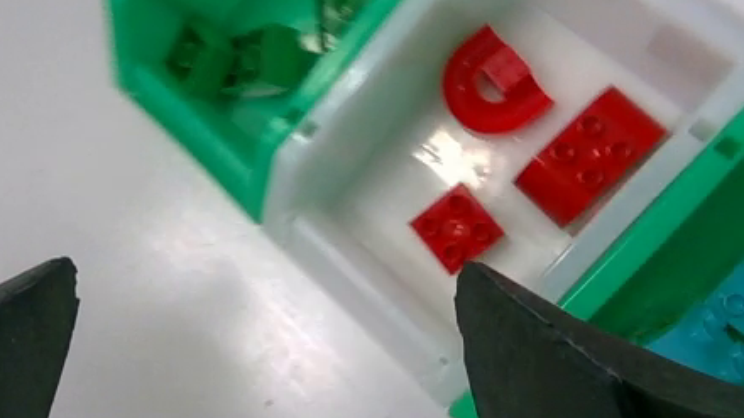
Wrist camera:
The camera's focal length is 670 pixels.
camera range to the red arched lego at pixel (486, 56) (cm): 31.2
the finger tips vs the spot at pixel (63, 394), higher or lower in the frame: higher
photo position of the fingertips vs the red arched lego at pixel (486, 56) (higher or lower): lower
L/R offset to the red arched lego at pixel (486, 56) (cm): 9.7 right
